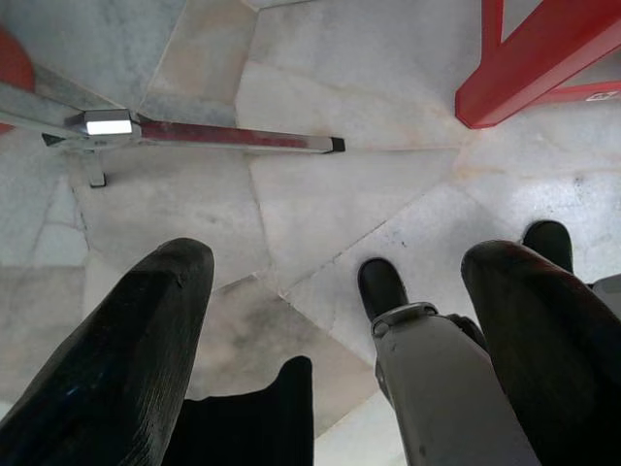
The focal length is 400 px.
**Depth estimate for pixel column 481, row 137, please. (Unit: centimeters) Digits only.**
61.8

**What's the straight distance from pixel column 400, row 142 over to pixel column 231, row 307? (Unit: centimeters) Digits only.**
39.0

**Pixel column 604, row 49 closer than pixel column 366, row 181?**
Yep

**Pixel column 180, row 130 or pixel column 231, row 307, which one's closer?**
pixel column 180, row 130

